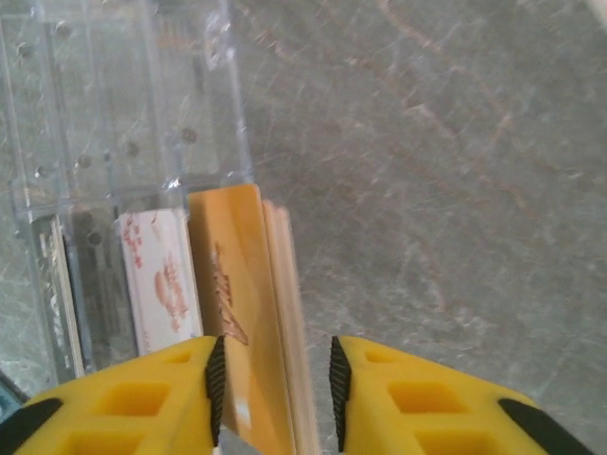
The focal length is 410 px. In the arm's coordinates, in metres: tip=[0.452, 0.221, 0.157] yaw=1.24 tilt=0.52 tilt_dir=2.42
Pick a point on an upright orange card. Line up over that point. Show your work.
Upright orange card: pixel (244, 288)
Going straight down, the gripper lands at: (261, 326)
Error right in the picture: about -0.004 m
Error up in the picture: about 0.009 m
Picture right, in the arm's axes = (cos(yaw), sin(yaw)) = (cos(1.24), sin(1.24)) = (0.325, 0.946)
Picture up, in the arm's axes = (-sin(yaw), cos(yaw)) = (-0.946, 0.325)
Move = error right * picture right + error up * picture up = -0.004 * (0.325, 0.946) + 0.009 * (-0.946, 0.325) = (-0.010, -0.001) m
Goal = tip + move = (0.452, 0.221) + (-0.010, -0.001) = (0.442, 0.220) m
Length of the move = sqrt((-0.010)^2 + (-0.001)^2) = 0.010 m
Lined up already (within 0.02 m)? 0.010 < 0.02, so yes
